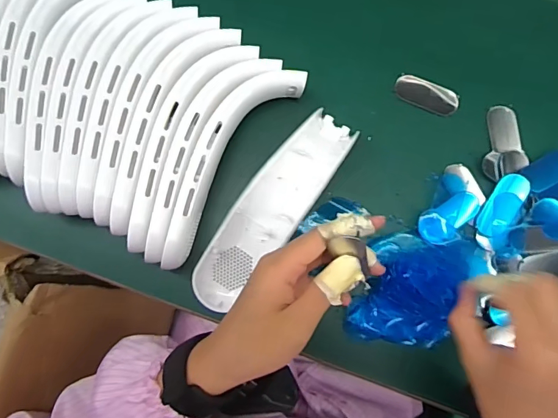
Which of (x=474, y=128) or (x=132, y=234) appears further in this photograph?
(x=474, y=128)

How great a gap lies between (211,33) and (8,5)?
0.179m

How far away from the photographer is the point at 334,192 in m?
0.411

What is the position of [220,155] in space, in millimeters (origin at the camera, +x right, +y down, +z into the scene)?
(-51, -47, 395)

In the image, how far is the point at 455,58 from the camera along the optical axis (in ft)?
1.382

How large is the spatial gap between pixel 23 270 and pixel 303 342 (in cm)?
27.6

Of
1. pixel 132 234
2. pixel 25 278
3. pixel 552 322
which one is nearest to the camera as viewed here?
pixel 552 322

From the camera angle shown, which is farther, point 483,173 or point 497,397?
point 483,173

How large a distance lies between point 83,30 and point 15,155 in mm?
122

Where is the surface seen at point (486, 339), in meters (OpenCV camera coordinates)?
(0.135, 0.085, 0.297)

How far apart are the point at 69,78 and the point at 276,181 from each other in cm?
19.6

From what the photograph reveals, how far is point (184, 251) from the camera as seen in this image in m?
0.379

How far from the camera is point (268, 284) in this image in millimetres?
291

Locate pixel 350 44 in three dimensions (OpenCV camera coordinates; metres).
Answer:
(0.067, -0.153, 0.420)

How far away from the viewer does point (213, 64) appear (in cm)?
38.2

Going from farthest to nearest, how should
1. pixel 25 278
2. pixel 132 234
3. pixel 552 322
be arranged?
pixel 25 278, pixel 132 234, pixel 552 322

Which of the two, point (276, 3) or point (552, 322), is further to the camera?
point (276, 3)

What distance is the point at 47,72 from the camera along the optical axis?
383 millimetres

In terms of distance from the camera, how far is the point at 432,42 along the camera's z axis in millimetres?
424

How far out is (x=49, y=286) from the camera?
1.320 ft

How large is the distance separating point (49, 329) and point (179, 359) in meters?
0.168

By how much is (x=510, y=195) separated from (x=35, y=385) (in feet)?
1.481

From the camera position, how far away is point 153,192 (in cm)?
36.5
